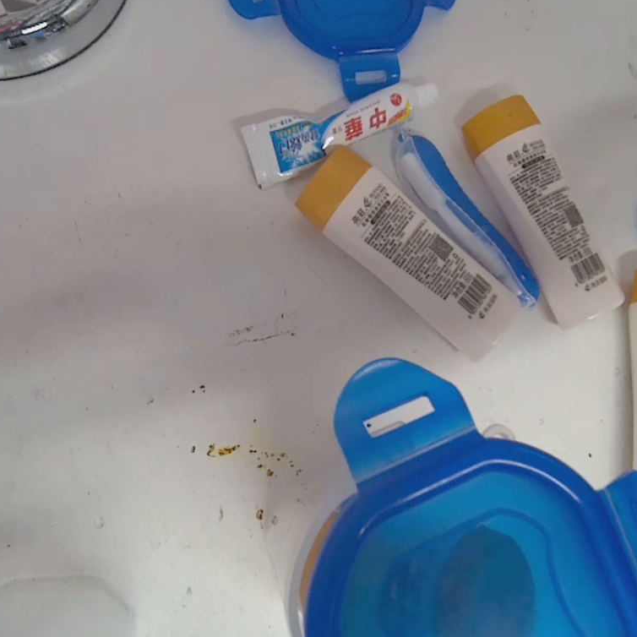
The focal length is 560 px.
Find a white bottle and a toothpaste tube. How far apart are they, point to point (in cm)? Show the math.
White bottle: pixel (519, 166), depth ≈ 29.9 cm
Toothpaste tube: pixel (287, 141), depth ≈ 28.7 cm
Gap across the image ≈ 12.1 cm
Depth gap = 29.9 − 28.7 = 1.2 cm
Straight-line distance = √(gap across the image² + depth gap²) = √(12.1² + 1.2²) = 12.2 cm
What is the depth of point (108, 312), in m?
0.268
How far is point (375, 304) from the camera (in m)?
0.296
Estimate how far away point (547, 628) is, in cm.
13.8
